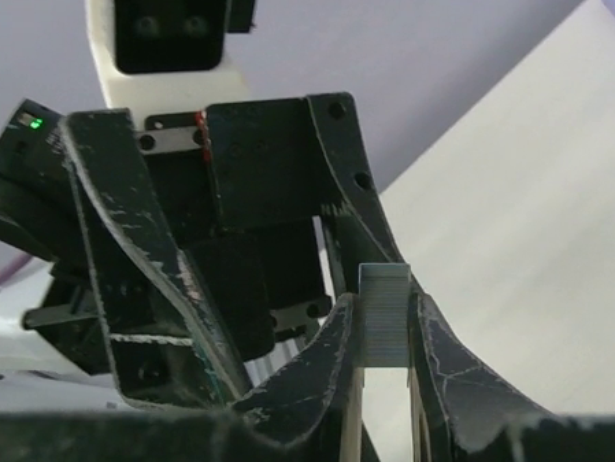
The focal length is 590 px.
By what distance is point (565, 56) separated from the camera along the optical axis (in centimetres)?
67.0

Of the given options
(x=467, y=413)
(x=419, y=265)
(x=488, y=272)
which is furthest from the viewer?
(x=419, y=265)

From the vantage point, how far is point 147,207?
0.198m

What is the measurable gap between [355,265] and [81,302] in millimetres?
191

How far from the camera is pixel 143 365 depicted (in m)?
0.210

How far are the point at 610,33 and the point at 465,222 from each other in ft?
0.911

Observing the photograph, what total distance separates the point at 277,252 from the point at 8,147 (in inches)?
5.00

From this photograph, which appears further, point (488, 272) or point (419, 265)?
point (419, 265)

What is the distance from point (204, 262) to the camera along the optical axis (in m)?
0.232

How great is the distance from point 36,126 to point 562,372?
16.03 inches

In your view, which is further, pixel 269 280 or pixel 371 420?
pixel 371 420

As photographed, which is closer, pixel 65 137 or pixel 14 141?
pixel 65 137

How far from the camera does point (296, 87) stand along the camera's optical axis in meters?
0.725

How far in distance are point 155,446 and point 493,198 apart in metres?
0.628

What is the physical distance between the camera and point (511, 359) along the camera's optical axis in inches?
19.72

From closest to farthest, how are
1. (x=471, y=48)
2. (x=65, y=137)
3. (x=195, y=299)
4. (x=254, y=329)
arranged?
(x=195, y=299)
(x=65, y=137)
(x=254, y=329)
(x=471, y=48)

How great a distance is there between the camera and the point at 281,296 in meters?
0.251

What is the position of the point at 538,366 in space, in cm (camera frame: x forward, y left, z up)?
(47.9, -19.6, -11.5)

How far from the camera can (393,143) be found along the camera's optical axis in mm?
793

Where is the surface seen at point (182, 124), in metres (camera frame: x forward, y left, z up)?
(0.239, 0.047, 0.041)

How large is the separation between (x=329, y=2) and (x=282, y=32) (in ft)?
0.208

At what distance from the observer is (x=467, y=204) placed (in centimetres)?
64.8

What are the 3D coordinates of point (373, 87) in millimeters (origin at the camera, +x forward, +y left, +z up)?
(747, -85, 182)
